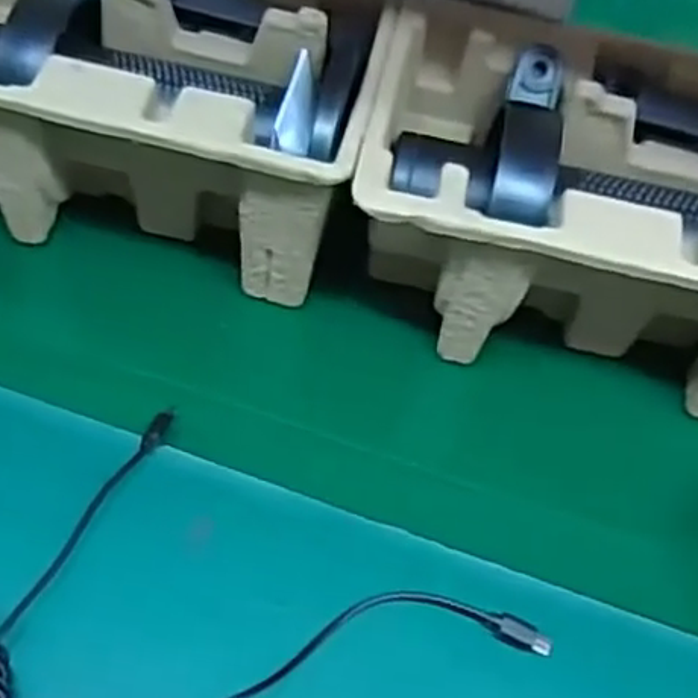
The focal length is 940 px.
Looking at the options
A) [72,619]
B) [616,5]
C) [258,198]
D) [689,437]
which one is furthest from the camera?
[616,5]

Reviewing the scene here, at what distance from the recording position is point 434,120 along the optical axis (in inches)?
18.80

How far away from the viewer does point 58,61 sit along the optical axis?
1.321 ft

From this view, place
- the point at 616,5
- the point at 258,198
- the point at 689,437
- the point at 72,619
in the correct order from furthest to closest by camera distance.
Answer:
the point at 616,5
the point at 689,437
the point at 258,198
the point at 72,619

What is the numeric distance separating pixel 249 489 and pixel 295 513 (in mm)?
23

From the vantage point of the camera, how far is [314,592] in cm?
40.4

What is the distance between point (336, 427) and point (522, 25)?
0.222 metres

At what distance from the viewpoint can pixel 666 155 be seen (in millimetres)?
462

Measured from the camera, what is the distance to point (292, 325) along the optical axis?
1.661 ft

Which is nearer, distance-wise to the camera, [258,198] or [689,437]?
[258,198]

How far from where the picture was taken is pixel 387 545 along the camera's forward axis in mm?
413

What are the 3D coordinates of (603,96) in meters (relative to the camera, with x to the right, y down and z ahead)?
(0.113, -0.113, 0.434)

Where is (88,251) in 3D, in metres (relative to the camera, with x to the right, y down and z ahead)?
(-0.141, -0.053, 0.503)

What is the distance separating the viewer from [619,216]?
391 mm

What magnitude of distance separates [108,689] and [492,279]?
23.4 cm

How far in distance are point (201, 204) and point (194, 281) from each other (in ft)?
0.158

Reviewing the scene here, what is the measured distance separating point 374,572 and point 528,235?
0.157 m

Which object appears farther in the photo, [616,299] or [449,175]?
[616,299]

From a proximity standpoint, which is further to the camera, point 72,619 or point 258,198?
point 258,198

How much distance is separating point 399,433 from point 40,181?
0.223 m

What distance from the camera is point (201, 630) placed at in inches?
15.36

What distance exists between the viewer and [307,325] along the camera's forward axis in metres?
0.506

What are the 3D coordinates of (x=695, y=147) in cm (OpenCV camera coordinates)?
(16.4, -9.5, 46.2)
